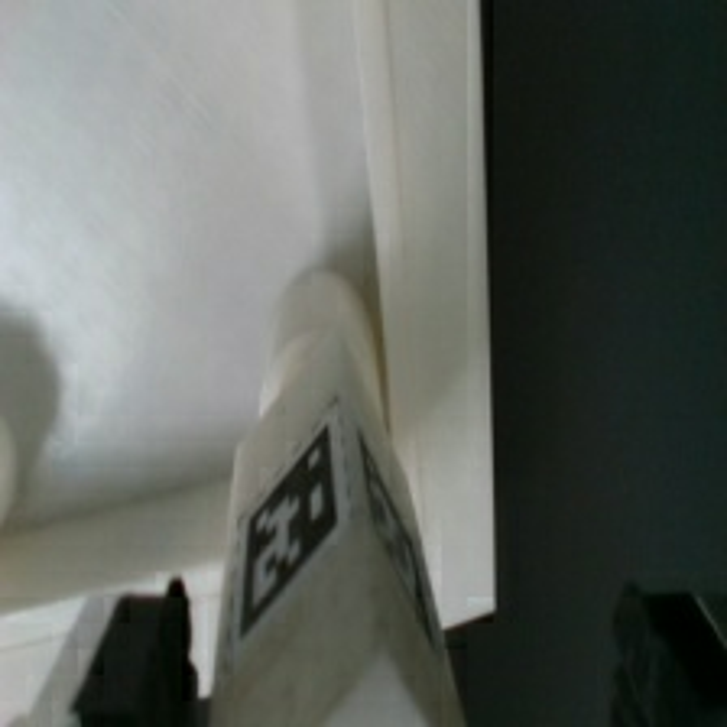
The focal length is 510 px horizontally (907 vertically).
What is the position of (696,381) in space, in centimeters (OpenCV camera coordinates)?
(11.0, 0.4, 17.3)

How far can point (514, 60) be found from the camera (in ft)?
0.475

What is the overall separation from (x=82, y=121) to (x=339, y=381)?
0.097 metres

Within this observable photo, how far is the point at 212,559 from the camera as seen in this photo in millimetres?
148

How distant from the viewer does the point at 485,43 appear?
0.143 metres

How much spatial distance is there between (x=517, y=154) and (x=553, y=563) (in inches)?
3.46

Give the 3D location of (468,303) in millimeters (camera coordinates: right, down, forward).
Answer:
(26, -8, 133)

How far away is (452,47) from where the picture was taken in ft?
0.387

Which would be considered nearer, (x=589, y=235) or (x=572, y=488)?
(x=589, y=235)

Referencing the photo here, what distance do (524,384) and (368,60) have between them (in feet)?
0.281

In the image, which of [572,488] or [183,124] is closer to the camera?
[183,124]

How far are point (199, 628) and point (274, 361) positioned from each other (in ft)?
0.160

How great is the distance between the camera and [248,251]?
152 millimetres

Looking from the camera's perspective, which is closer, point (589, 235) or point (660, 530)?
point (589, 235)

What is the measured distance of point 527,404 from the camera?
172 millimetres

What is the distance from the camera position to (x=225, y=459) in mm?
167

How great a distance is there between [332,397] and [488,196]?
8.5cm

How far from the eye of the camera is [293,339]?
13.9 centimetres

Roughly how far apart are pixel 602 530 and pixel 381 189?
4.62 inches

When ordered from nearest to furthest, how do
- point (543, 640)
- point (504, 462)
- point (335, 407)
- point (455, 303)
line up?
point (335, 407)
point (455, 303)
point (504, 462)
point (543, 640)

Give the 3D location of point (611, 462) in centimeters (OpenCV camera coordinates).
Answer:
(8.5, 2.1, 17.9)

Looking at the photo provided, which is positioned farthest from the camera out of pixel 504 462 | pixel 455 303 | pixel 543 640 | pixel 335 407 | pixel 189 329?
pixel 543 640

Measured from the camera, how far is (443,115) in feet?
0.399
